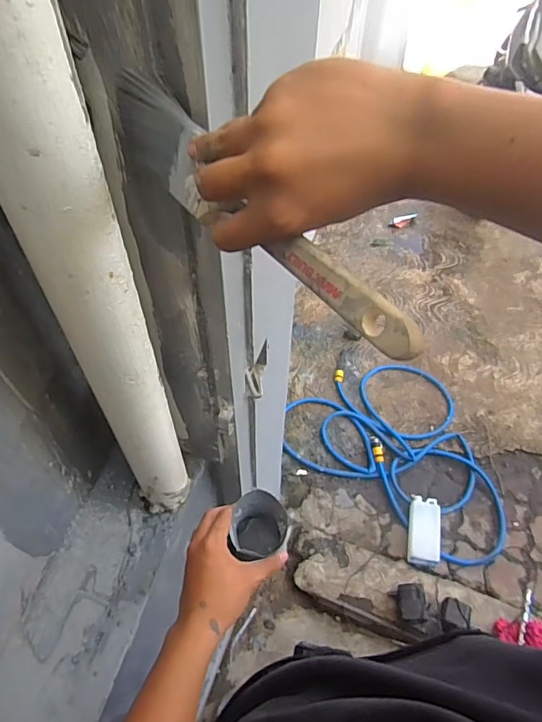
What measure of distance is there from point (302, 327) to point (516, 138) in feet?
6.28

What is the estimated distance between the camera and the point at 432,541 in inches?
60.49

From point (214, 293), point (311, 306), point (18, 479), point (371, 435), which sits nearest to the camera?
point (214, 293)

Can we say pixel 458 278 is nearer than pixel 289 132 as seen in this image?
No

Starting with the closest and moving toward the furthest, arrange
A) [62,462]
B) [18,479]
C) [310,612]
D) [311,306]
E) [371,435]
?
[18,479] < [62,462] < [310,612] < [371,435] < [311,306]

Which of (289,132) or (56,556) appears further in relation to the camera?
(56,556)

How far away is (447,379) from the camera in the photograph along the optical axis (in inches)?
77.93

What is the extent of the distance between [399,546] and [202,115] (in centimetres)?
153.3

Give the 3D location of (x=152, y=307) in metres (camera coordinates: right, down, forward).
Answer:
(-0.134, -0.061, 0.533)

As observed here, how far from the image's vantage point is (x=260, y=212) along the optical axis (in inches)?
9.52

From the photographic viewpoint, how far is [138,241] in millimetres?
455

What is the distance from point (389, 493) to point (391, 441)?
0.658ft

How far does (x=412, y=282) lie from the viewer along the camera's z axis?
2.32 m

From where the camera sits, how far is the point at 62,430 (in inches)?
25.19

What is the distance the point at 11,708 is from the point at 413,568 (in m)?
1.23

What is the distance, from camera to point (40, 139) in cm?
28.5

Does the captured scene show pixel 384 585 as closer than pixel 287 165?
No

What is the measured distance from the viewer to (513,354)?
2092mm

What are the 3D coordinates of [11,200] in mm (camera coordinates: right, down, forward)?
(-175, -108, 318)

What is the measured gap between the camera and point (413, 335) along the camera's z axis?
0.21 metres

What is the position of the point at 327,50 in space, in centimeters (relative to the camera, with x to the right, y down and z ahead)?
(21.6, -117.6, 178.5)

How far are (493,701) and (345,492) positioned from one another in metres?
1.43

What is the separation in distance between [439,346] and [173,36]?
1952mm
